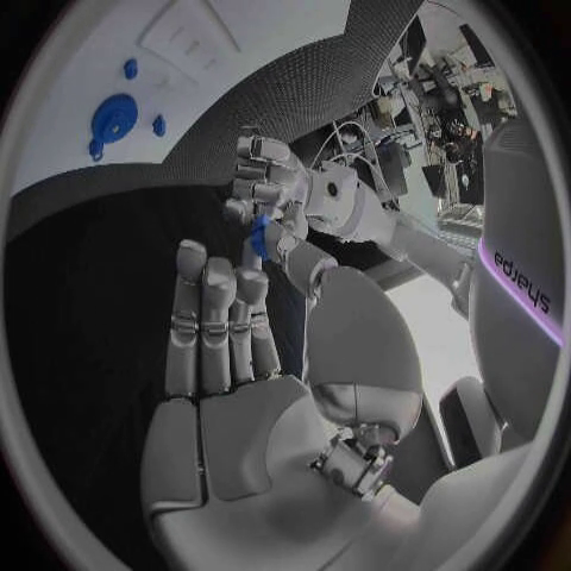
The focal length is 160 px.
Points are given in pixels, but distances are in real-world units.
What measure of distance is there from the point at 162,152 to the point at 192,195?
0.87m

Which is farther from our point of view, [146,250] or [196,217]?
[196,217]

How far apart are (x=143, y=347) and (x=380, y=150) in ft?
6.27

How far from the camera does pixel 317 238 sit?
281.4 centimetres

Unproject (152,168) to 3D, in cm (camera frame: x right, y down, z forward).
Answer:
(-26.6, -19.3, 23.6)

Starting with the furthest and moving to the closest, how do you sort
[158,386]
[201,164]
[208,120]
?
[158,386] > [201,164] > [208,120]

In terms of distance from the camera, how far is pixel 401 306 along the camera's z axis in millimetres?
2135

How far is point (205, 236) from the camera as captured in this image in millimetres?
1001

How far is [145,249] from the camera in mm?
573

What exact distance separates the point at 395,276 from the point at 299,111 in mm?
2996

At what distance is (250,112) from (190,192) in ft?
2.91

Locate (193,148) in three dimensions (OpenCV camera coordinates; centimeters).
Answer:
(-19.6, -24.4, 27.7)

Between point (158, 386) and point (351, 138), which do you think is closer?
point (158, 386)

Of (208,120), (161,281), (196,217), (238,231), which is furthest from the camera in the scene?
(238,231)

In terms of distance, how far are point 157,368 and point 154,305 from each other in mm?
216

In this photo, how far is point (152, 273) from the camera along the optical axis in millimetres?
594

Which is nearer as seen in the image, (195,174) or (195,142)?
(195,142)

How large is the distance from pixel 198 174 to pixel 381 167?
4.669ft

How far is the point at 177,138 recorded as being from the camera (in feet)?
0.70

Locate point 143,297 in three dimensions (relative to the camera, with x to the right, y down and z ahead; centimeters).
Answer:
(-57.5, 4.3, 52.5)

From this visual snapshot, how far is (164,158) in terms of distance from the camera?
241 millimetres

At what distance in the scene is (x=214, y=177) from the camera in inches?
19.28

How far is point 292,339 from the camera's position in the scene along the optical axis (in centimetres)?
205.5
